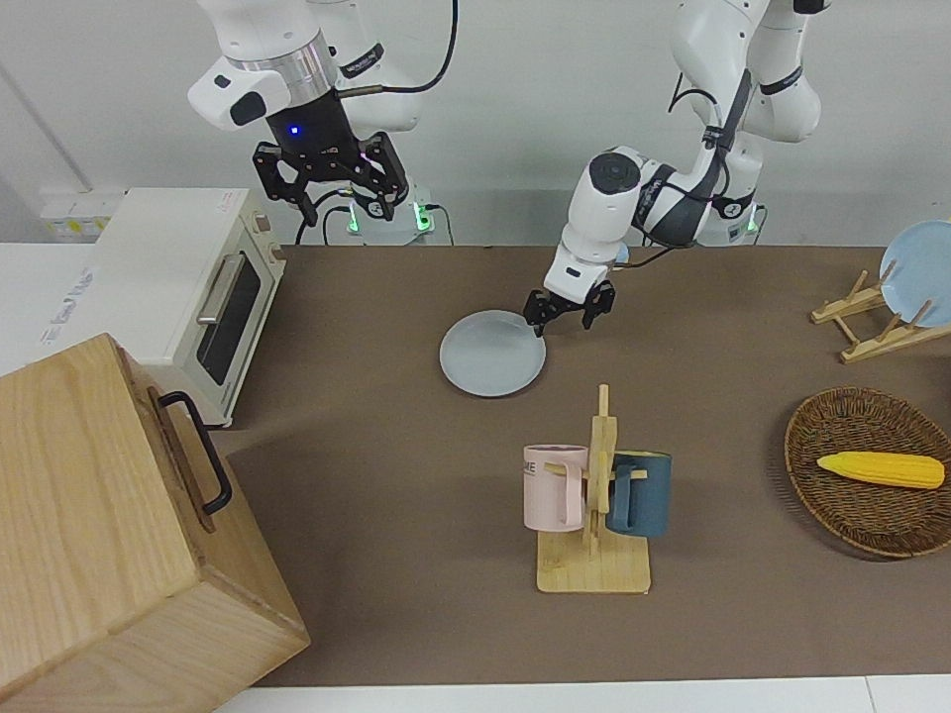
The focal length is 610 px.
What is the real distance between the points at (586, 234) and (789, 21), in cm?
53.4
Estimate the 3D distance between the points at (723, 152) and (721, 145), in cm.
1.2
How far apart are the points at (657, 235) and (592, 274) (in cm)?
11.0
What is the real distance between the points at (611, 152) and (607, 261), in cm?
15.2
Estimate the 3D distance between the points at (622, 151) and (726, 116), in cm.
14.7
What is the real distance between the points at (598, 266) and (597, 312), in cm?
17.1
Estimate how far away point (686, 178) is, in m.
0.852
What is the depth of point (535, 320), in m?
0.993
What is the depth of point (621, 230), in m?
0.830
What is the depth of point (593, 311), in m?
1.031
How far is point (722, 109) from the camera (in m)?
0.826
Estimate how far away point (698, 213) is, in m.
0.846
